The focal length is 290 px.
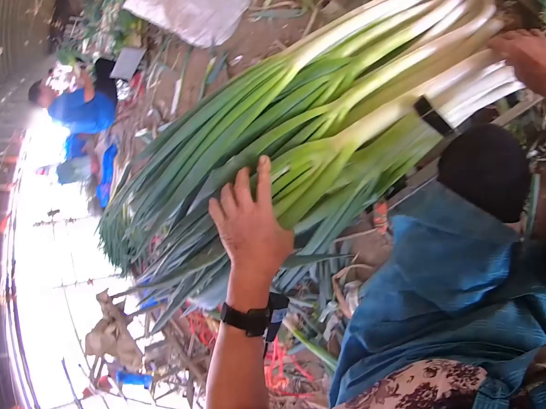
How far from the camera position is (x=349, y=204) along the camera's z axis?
0.505 meters

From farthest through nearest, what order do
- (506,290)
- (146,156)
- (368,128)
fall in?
1. (146,156)
2. (368,128)
3. (506,290)

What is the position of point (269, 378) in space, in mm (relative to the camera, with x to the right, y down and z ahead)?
(-53, 802, 1162)

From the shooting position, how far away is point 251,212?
386 millimetres

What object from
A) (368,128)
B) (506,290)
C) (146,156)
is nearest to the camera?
(506,290)

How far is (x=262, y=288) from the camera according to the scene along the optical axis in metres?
0.354

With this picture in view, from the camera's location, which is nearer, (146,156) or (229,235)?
(229,235)

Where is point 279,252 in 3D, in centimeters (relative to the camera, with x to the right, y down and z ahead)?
(0.9, 6.3, 37.8)

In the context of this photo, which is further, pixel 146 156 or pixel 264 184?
pixel 146 156

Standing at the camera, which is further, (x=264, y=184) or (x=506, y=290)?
(x=264, y=184)

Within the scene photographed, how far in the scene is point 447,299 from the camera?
26.6cm

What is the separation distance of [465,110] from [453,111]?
0.048 meters

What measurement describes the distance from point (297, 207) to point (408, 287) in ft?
0.603

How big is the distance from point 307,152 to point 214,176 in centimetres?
15.8

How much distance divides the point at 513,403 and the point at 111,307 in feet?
5.868

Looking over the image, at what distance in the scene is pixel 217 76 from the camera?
4.371ft

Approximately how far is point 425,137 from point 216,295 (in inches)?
17.82

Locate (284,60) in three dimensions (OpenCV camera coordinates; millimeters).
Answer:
(8, -234, 429)

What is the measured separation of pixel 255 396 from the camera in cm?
30.5

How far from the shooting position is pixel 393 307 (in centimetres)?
31.0

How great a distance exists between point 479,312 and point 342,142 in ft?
0.915

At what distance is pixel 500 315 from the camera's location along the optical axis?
0.226 m

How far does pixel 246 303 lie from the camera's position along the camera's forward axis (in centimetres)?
34.3
